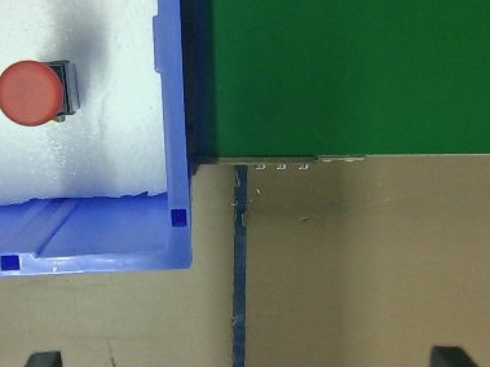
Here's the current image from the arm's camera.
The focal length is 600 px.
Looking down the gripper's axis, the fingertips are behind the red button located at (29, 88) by 19 cm.
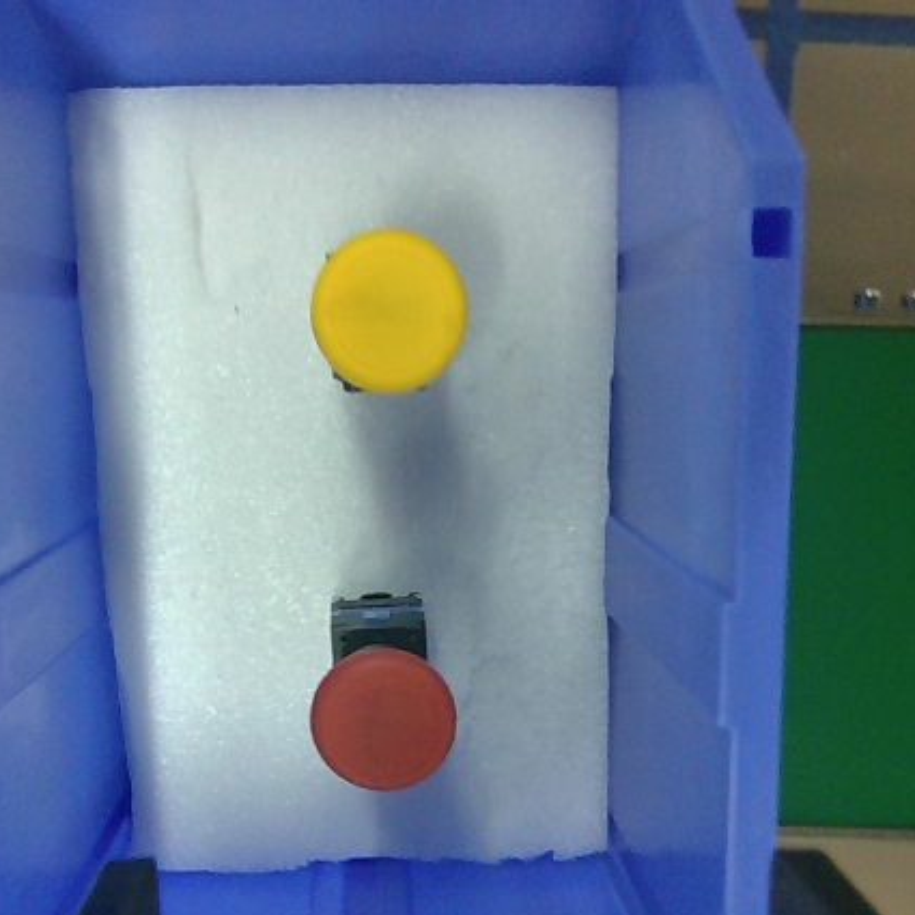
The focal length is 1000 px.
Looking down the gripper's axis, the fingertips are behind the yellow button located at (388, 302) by 9 cm.
